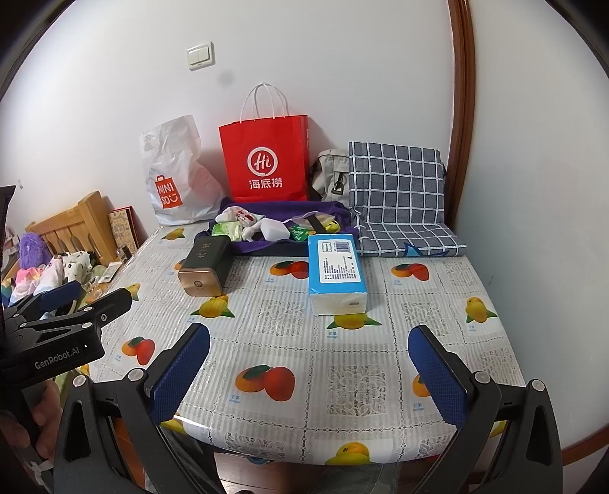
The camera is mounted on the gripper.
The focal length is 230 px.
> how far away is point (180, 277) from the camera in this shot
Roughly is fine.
39 cm.
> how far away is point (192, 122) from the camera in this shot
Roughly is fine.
50 cm.
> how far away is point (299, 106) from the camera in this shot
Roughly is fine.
59 cm.
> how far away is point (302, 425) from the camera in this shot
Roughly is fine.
24 cm.
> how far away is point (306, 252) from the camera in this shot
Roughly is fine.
49 cm.
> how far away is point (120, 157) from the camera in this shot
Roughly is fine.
66 cm.
